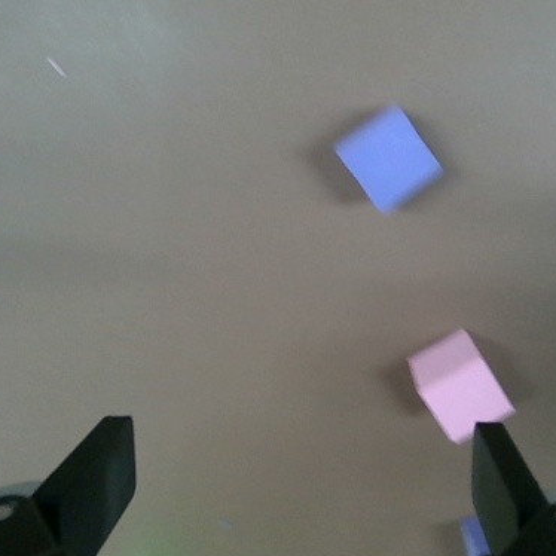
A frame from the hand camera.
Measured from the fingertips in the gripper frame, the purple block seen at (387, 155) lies 4.6 centimeters to the right, 9.7 centimeters up and 29.5 centimeters forward.
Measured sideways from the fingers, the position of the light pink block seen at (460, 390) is 11.2 centimeters to the right.
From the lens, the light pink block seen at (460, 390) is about 49.1 centimeters away.
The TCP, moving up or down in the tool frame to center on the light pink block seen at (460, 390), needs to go 10.1 centimeters down.
